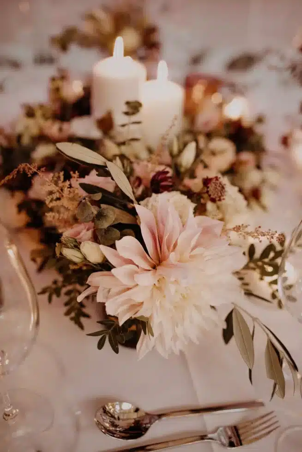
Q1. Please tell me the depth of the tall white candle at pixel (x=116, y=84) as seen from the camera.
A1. Looks like 89.8cm.

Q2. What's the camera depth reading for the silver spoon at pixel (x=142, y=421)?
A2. Maybe 65.9cm.

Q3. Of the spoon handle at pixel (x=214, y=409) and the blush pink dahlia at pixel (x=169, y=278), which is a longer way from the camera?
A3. My answer is the spoon handle.

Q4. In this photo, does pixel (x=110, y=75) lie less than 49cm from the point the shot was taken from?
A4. no

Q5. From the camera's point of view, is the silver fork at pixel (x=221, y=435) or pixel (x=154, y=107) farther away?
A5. I'd go with pixel (x=154, y=107).

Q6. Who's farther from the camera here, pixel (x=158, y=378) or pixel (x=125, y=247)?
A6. The more distant is pixel (x=158, y=378).

